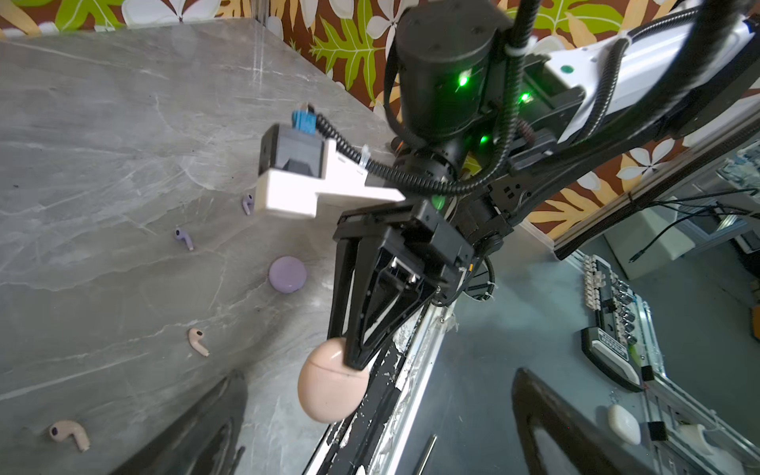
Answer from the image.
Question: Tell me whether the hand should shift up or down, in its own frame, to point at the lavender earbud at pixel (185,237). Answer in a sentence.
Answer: For pointing at the lavender earbud at pixel (185,237), the required vertical shift in the tool frame is down.

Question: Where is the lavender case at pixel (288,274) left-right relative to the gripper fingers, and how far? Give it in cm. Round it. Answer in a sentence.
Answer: It comes to 12 cm to the left.

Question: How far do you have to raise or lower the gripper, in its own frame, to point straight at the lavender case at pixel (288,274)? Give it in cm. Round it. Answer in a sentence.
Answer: In the gripper's own frame, the vertical correction needed to align with the lavender case at pixel (288,274) is 12 cm down.

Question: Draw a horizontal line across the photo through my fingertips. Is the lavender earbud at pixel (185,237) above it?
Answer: Yes.

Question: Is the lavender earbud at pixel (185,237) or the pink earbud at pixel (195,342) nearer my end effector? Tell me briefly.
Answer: Should be the pink earbud.

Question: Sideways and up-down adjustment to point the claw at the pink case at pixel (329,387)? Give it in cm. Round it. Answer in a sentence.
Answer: Move 3 cm to the left and 7 cm down to align with the pink case at pixel (329,387).

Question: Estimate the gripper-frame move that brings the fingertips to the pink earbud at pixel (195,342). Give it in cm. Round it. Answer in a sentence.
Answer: The hand-frame displacement from the fingertips to the pink earbud at pixel (195,342) is 20 cm to the left, 15 cm down and 15 cm forward.

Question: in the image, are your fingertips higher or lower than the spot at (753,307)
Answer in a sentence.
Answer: In the image, the fingertips appear lower than the spot at (753,307).

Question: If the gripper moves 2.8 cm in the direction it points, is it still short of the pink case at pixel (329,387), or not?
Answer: yes

